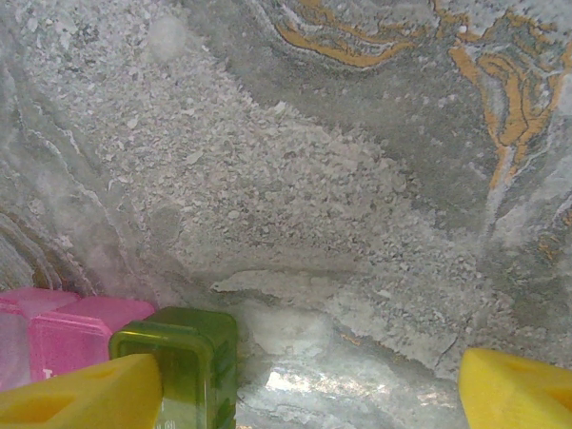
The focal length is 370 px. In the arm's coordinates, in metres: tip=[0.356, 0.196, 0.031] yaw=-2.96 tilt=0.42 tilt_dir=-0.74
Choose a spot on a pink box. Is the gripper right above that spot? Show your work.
Pink box: at (69, 337)
Spot straight below the gripper: (323, 343)
Offset right in the image ≈ -0.068 m
Offset up in the image ≈ 0.005 m
Image right, in the arm's axes = (cos(yaw), sin(yaw)) = (cos(-2.96), sin(-2.96)) = (-0.984, -0.181)
Image up, in the arm's axes = (-sin(yaw), cos(yaw)) = (0.181, -0.984)
Move = offset right * image right + offset up * image up = -0.068 * (-0.984, -0.181) + 0.005 * (0.181, -0.984) = (0.068, 0.007) m
Goal = tip + move = (0.356, 0.196) + (0.068, 0.007) = (0.424, 0.203) m
Distance to move = sqrt(0.068^2 + 0.007^2) = 0.068 m
Lined up (within 0.02 m)? 0.068 >= 0.02, so no
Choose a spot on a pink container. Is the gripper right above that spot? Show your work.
Pink container: at (22, 304)
Spot straight below the gripper: (323, 343)
Offset right in the image ≈ -0.089 m
Offset up in the image ≈ 0.012 m
Image right, in the arm's axes = (cos(yaw), sin(yaw)) = (cos(-2.96), sin(-2.96)) = (-0.984, -0.181)
Image up, in the arm's axes = (-sin(yaw), cos(yaw)) = (0.181, -0.984)
Move = offset right * image right + offset up * image up = -0.089 * (-0.984, -0.181) + 0.012 * (0.181, -0.984) = (0.090, 0.004) m
Goal = tip + move = (0.356, 0.196) + (0.090, 0.004) = (0.446, 0.200) m
Distance to move = sqrt(0.090^2 + 0.004^2) = 0.090 m
Lined up (within 0.02 m)? 0.090 >= 0.02, so no
